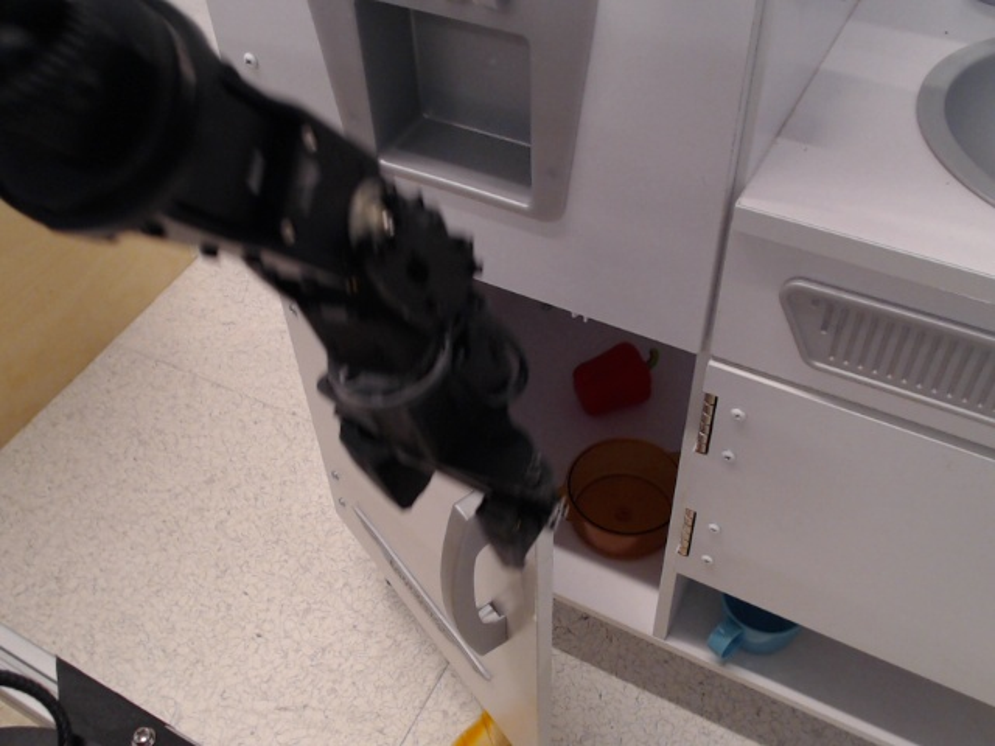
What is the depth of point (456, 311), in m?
0.281
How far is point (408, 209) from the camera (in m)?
0.243
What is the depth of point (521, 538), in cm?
33.2
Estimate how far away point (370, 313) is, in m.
0.260
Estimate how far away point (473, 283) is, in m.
0.288
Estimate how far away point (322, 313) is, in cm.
26.5
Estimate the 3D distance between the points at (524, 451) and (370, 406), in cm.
5.9
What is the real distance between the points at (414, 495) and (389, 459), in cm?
3.2
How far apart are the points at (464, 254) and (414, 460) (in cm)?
8.2
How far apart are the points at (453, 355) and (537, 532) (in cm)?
10.4
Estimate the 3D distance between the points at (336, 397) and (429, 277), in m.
0.099
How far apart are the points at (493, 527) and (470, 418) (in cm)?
3.9
